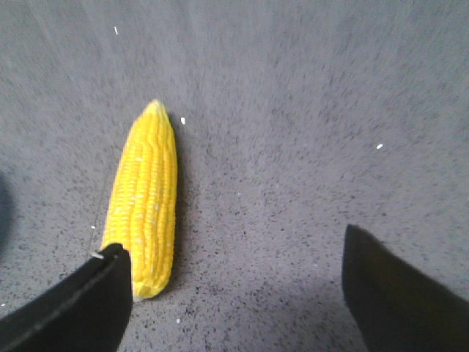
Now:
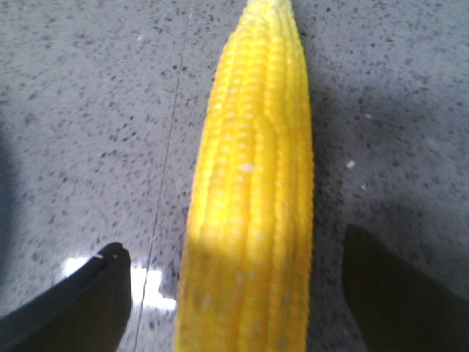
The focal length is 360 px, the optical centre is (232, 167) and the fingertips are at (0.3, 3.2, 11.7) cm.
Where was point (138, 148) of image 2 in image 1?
[88, 184]
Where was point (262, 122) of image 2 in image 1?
[146, 143]
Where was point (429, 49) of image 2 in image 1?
[238, 126]
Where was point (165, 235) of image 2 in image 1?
[101, 223]
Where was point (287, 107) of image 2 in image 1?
[159, 139]
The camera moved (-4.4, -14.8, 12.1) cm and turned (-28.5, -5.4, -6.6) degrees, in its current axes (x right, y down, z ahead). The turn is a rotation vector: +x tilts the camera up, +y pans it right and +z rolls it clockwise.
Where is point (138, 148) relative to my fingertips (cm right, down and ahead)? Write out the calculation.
Same point in image 1: (88, 184)
Lens distortion: small
Corrected for the turn = (88, 184) rotated by (28.5, 5.4, 6.6) degrees = (122, -21)
Shift in y = -21 - 148 = -169 px
Pixels from centre = -21 - 167 = -188 px
Depth = (focal length · move down - pixels from centre · move ahead) / shift = (360 · (-14.8) - (-188) · 12.1) / (-169) = (-5328 - (-2274.8)) / (-169) = -3053.2 / (-169) = 18.1 cm
Right of the camera = (x - centre x) · depth / focal length = (138 - 232) · 18.1 / 360 = -4.7 cm
Down from the camera = (y - centre y) · depth / focal length = (148 - 167) · 18.1 / 360 = -1.0 cm
Offset = (right, down, depth) - fingertips = (-4.7, -1.0, 18.1) - (0.3, 3.2, 11.7) = (-5.0, -4.2, 6.4) cm
Between the fingers? no
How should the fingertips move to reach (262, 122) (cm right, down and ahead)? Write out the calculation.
Same point in image 1: (146, 143)
Lens distortion: small
Corrected for the turn = (146, 143) rotated by (28.5, 5.4, 6.6) degrees = (185, -68)
Shift in y = -68 - 122 = -190 px
Pixels from centre = -68 - 167 = -235 px
Depth = (focal length · move down - pixels from centre · move ahead) / shift = (360 · (-14.8) - (-235) · 12.1) / (-190) = (-5328 - (-2843.5)) / (-190) = -2484.5 / (-190) = 13.1 cm
Right of the camera = (x - centre x) · depth / focal length = (262 - 232) · 13.1 / 360 = 1.1 cm
Down from the camera = (y - centre y) · depth / focal length = (122 - 167) · 13.1 / 360 = -1.6 cm
Offset = (right, down, depth) - fingertips = (1.1, -1.6, 13.1) - (0.3, 3.2, 11.7) = (0.8, -4.8, 1.4) cm
Between the fingers? no
